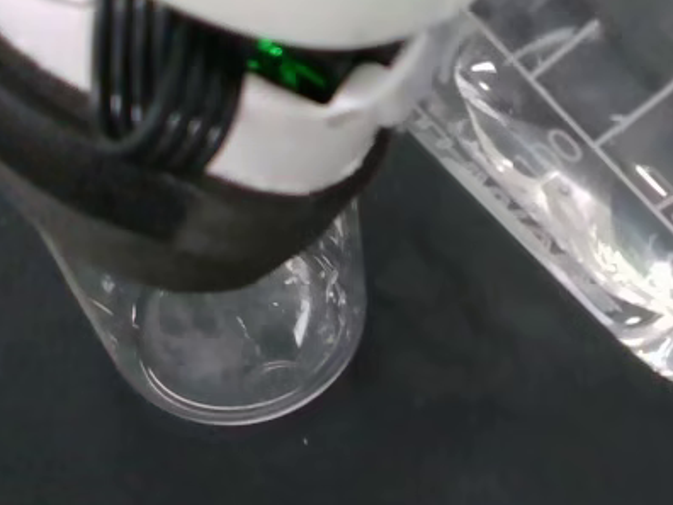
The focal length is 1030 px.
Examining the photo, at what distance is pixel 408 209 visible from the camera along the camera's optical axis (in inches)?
11.00

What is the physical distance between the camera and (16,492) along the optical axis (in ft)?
0.791

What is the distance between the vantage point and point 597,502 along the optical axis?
22.7 centimetres

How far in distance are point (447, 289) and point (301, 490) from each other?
0.064 m

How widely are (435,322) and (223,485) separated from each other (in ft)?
0.215

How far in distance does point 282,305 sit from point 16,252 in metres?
0.073

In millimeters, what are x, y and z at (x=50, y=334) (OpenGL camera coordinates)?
(-71, -21, -265)

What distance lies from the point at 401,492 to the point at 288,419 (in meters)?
0.033

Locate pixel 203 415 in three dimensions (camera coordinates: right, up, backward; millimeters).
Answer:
(-32, -39, -248)

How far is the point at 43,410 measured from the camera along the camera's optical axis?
25.3 cm

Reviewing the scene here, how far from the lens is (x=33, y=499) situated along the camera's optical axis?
0.240 metres

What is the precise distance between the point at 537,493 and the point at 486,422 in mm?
21

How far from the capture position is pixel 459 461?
9.28 inches

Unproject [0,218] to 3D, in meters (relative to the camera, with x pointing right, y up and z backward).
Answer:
(-0.089, 0.009, -0.288)

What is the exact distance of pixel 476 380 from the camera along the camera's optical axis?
0.813 ft

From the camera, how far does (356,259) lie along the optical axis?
0.887ft

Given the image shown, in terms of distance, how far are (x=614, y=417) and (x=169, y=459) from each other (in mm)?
104

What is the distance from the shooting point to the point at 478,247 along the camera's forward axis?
0.887 ft
